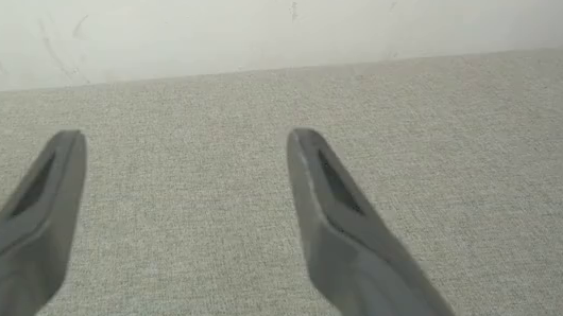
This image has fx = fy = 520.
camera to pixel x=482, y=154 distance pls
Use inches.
The distance from the camera to pixel x=482, y=154 is 13.6 in.
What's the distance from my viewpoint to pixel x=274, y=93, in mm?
From the viewpoint of this photo, pixel x=274, y=93 is 398 mm away.
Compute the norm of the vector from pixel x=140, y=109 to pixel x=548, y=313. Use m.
Going straight from pixel x=140, y=109 to pixel x=548, y=313 covers 0.269 m.
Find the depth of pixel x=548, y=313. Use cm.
Along the camera's viewing axis, pixel x=548, y=313 is 25.9 cm out.
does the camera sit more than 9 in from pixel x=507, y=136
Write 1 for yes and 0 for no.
1
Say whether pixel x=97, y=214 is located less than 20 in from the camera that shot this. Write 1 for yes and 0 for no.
1
